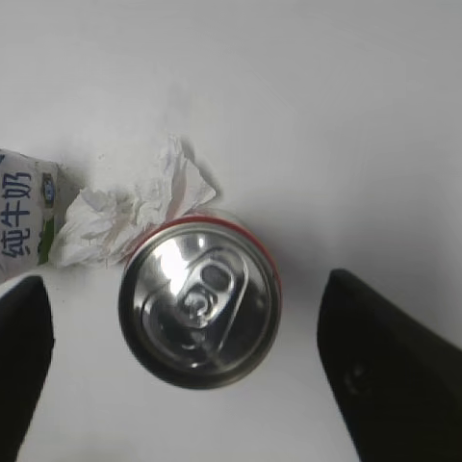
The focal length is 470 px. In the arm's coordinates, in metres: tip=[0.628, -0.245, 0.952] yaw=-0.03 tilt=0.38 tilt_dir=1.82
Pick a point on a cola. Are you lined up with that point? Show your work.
Cola: at (201, 301)
Going straight down, the gripper lands at: (196, 285)
Offset right in the picture ≈ 0.001 m
Offset up in the picture ≈ -0.005 m
Picture right, in the arm's axes = (cos(yaw), sin(yaw)) = (cos(-0.03), sin(-0.03)) = (1.000, -0.030)
Picture up, in the arm's axes = (-sin(yaw), cos(yaw)) = (0.030, 1.000)
Move = offset right * picture right + offset up * picture up = 0.001 * (1.000, -0.030) + (-0.005) * (0.030, 1.000) = (0.001, -0.005) m
Target = tip + move = (0.628, -0.245) + (0.001, -0.005) = (0.629, -0.250) m
Distance to move = sqrt(0.001^2 + (-0.005)^2) = 0.005 m
Lined up (within 0.02 m)? 0.005 < 0.02, so yes
